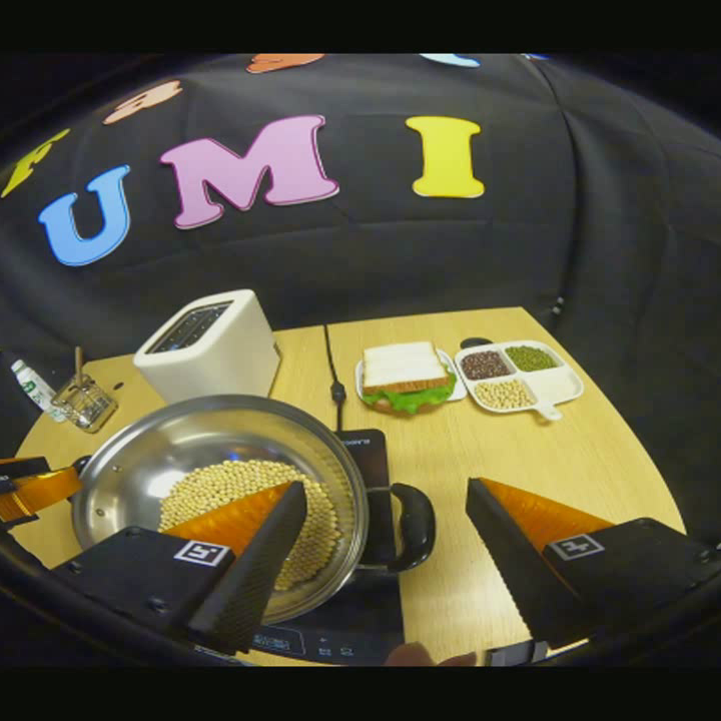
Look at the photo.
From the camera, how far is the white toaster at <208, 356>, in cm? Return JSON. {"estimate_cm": 29.3}
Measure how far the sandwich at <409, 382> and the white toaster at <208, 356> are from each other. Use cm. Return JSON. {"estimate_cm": 23.3}
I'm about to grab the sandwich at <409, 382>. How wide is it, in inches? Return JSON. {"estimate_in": 4.4}
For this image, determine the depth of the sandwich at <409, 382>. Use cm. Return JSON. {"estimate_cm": 35.6}
